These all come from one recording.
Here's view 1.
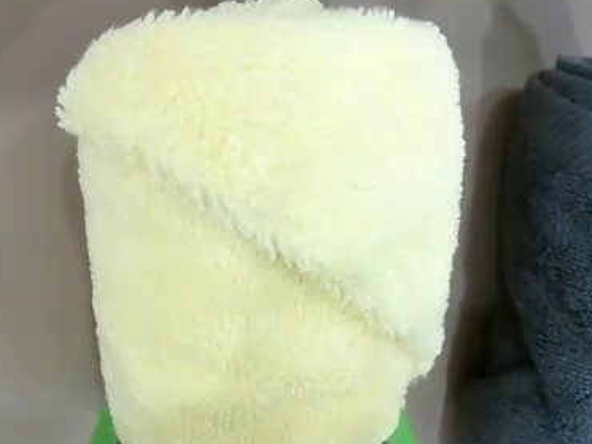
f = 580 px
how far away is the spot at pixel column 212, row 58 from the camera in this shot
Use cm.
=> 8 centimeters.
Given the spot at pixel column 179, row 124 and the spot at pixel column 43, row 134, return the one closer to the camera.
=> The spot at pixel column 179, row 124.
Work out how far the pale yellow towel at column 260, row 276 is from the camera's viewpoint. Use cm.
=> 9 centimeters.
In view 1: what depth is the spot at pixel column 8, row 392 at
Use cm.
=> 14 centimeters.
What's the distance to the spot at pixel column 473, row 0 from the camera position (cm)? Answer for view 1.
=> 19 centimeters.
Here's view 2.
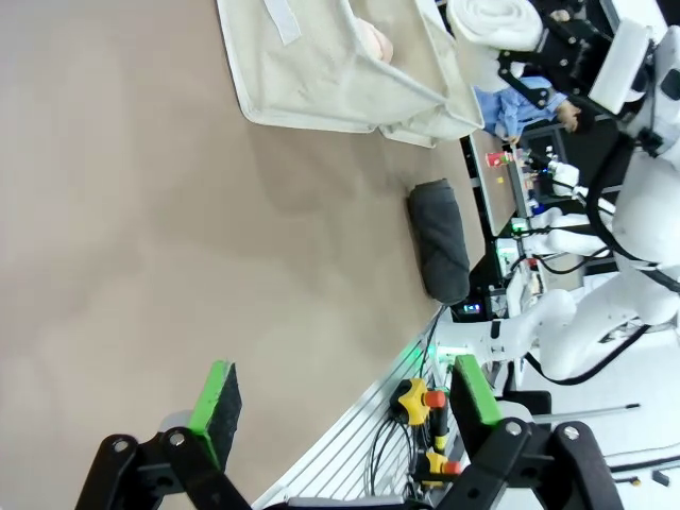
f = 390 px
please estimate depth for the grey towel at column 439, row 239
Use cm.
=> 61 centimeters.
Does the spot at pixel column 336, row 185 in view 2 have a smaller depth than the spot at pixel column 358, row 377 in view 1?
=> Nope.
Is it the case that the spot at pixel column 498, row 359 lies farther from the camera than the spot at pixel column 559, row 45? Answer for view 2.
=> Yep.
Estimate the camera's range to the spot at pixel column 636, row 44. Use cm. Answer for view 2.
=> 19 centimeters.
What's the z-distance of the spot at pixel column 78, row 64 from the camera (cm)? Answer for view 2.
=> 20 centimeters.
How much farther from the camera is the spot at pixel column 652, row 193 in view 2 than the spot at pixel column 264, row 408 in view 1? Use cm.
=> 20 centimeters.
